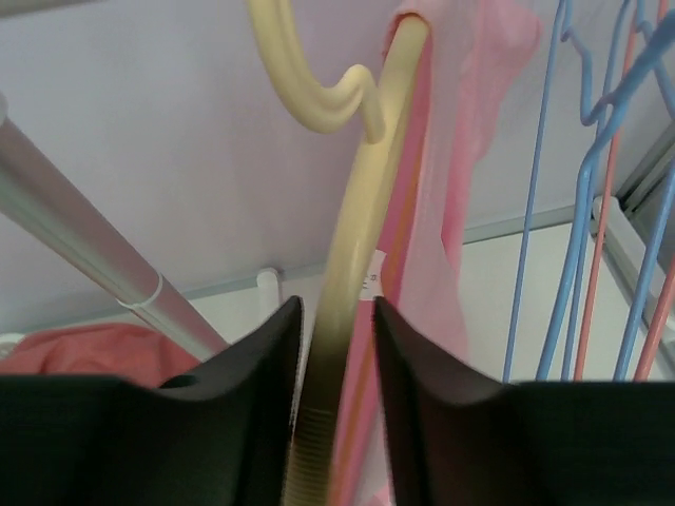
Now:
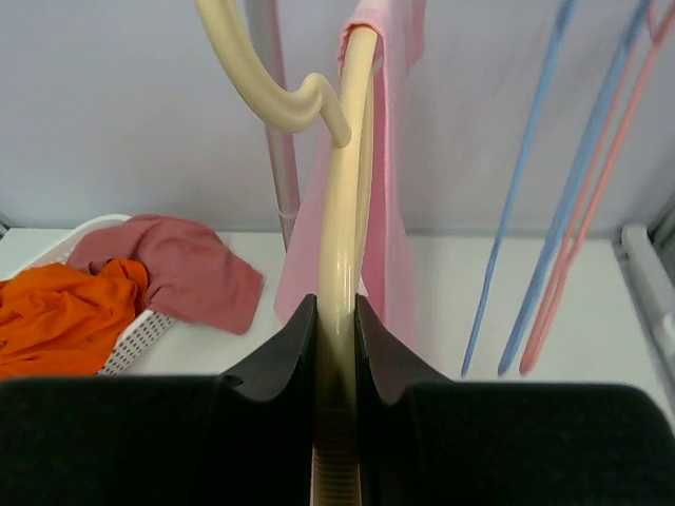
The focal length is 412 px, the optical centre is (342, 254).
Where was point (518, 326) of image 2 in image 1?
[510, 348]
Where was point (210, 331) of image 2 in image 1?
hidden
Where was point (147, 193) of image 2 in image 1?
[38, 292]
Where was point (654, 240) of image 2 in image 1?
[627, 207]
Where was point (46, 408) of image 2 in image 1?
on the gripper
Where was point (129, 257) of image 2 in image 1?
hidden
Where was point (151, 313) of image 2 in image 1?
hidden
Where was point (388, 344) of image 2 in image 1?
on the gripper
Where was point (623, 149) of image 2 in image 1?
[592, 130]
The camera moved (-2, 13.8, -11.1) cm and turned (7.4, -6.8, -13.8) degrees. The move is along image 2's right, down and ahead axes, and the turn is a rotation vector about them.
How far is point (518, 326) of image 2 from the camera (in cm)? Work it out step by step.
In image 1: (510, 348)
Lens distortion: small
With the camera's turn undone = (510, 348) rotated by (-7.4, 6.8, 13.8) degrees = (542, 461)
Parallax in y = 461 - 326 = 135 px
Pixels from centre = 461 - 254 = 207 px
Depth = (focal length * move down - pixels from centre * move ahead) / parallax = (412 * 13.8 - 207 * (-11.1)) / 135 = (5685.6 - (-2297.7)) / 135 = 7983.3 / 135 = 59.1 cm
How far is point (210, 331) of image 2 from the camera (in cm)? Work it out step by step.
In image 1: hidden, so can't triangulate
Estimated depth ≈ 62.1 cm
